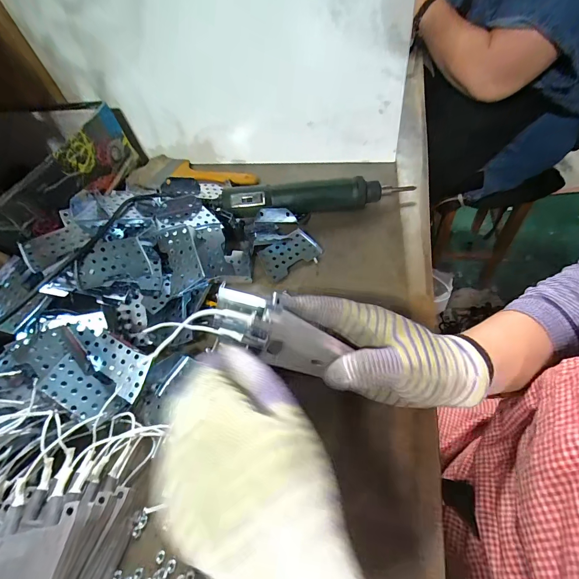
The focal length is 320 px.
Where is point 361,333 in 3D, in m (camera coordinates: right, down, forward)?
(0.054, 0.033, 0.239)

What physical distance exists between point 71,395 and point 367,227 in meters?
0.368

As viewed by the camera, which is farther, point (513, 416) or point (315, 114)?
point (315, 114)

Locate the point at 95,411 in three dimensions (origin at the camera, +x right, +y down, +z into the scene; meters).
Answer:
(-0.172, 0.108, 0.284)

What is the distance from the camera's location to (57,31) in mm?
407

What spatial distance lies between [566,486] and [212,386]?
0.710 ft

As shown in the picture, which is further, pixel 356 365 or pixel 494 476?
pixel 494 476

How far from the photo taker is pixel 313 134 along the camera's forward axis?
1.526 feet

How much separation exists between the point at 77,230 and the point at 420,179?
0.437 meters

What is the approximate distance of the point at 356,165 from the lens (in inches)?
19.23

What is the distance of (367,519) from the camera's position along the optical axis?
0.756ft

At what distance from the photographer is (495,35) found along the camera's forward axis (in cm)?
65.6

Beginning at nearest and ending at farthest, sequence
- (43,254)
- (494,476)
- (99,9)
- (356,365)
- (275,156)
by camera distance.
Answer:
(356,365), (494,476), (43,254), (99,9), (275,156)

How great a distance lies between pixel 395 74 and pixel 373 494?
44.1 cm

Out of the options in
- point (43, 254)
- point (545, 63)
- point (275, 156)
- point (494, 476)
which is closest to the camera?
point (494, 476)

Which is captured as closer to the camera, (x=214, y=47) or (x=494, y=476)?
(x=494, y=476)

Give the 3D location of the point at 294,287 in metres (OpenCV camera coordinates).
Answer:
(0.006, -0.003, 0.370)

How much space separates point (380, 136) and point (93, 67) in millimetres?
407

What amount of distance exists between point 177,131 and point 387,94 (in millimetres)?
306

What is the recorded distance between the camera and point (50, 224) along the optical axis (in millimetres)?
395

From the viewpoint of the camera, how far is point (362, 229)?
420mm

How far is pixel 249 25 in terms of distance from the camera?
28.0cm

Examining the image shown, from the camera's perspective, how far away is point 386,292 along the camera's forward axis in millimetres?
355
